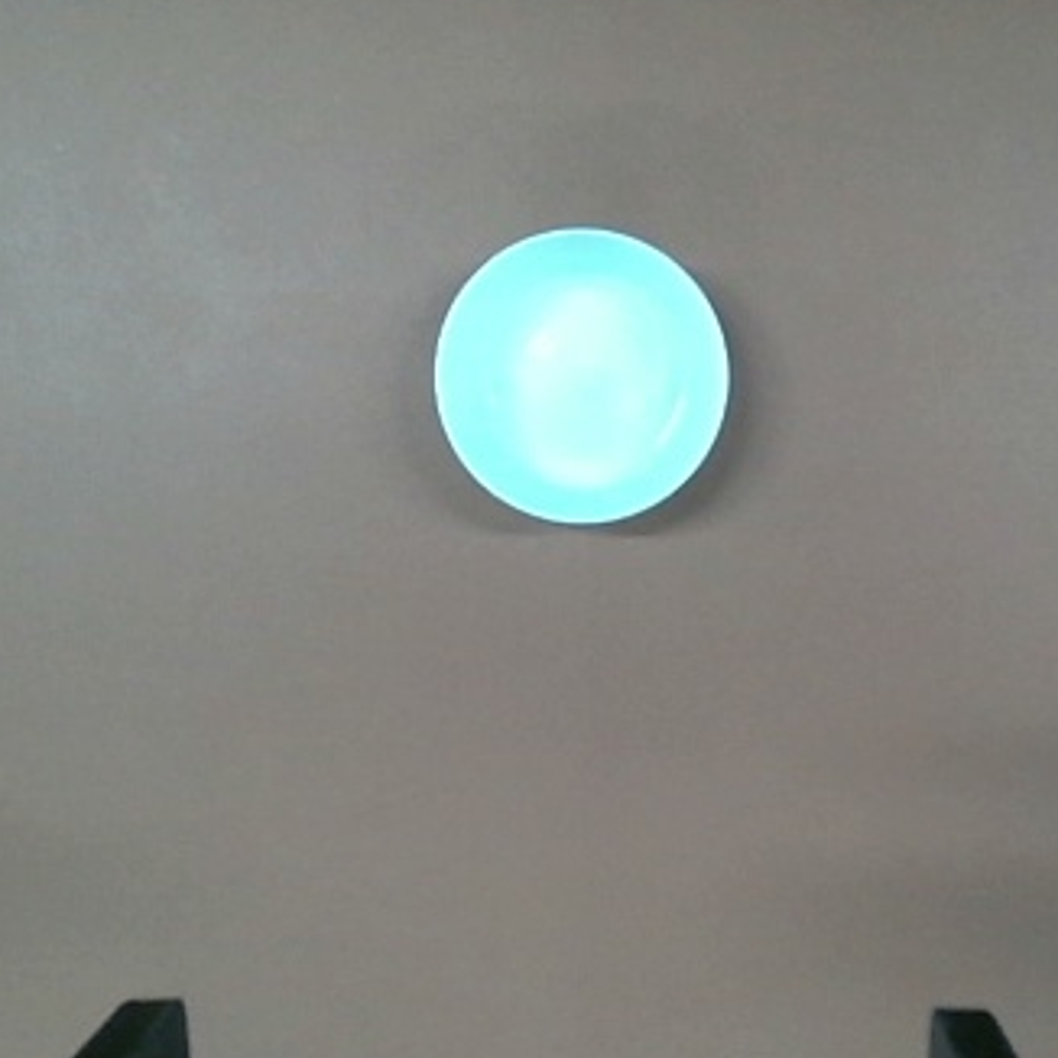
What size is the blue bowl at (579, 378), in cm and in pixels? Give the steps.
Physical size ~ 12.3 cm
Edge pixels: (582, 228), (582, 524)
Size in the image = 524 - 228 = 296 px
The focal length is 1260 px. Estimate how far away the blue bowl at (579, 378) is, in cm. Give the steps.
Depth = focal length * physical size / size in the image = 1260 * 12.3 / 296 = 52.4 cm
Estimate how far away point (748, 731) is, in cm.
57.0
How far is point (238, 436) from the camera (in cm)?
56.1
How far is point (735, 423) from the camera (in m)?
0.558
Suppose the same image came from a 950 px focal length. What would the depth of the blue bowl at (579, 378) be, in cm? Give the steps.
Depth = focal length * physical size / size in the image = 950 * 12.3 / 296 = 39.5 cm
